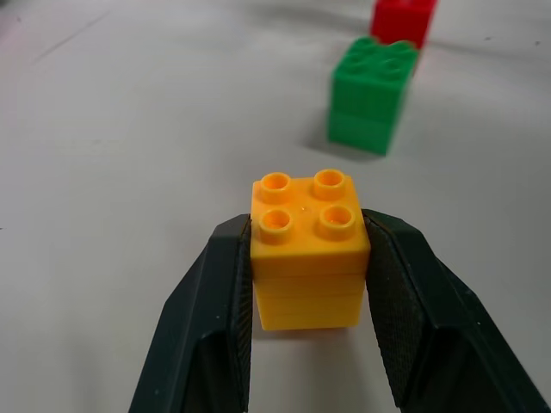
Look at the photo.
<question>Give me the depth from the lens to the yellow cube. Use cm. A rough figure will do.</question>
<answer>8</answer>
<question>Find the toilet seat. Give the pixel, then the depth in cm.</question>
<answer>can't see any toilet seat</answer>
